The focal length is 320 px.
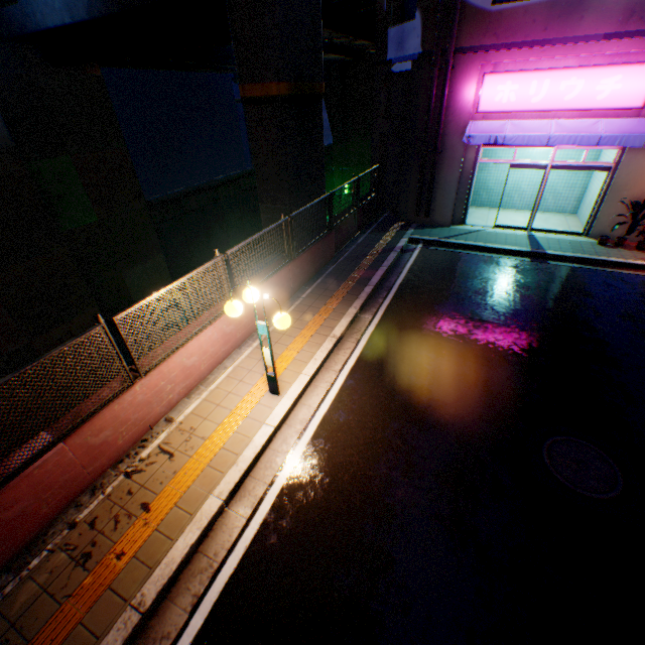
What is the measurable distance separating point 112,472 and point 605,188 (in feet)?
52.3

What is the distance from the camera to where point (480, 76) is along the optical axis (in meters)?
10.9

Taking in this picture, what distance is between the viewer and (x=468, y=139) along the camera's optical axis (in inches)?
443

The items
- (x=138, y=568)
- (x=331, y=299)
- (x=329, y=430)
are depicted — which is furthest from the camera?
(x=331, y=299)

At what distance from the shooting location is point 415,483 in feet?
16.2

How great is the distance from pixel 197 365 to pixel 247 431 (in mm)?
1751

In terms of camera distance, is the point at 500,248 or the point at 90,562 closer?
the point at 90,562

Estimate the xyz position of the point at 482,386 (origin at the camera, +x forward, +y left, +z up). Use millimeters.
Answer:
(6500, -3220, -1290)

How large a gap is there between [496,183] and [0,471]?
18.1 metres

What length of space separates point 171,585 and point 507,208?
17.7 m

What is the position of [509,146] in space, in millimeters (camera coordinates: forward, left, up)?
(11648, -6752, 6352)

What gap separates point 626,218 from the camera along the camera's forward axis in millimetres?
10812

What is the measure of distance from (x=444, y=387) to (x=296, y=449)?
10.5 ft

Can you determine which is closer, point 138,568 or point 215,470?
point 138,568

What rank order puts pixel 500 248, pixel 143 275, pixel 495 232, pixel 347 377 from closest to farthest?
pixel 347 377 → pixel 500 248 → pixel 495 232 → pixel 143 275

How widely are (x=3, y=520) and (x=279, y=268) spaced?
253 inches

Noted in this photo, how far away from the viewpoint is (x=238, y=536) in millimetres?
4441

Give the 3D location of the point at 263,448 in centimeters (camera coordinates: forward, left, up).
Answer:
(542, 99, -213)

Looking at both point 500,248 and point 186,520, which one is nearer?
point 186,520

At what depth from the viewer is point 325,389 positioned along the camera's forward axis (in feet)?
21.6

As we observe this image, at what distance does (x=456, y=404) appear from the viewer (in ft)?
20.2

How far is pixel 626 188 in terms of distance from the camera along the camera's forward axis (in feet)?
35.4

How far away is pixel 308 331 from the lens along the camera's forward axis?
7.94 meters
